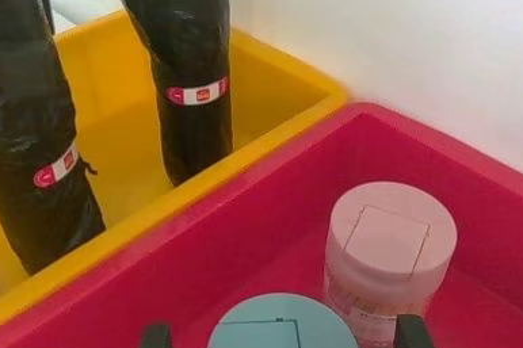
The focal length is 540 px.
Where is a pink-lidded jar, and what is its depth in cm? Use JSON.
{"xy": [390, 243], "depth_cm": 20.4}
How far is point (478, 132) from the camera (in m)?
0.263
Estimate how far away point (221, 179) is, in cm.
24.5
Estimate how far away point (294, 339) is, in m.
0.172
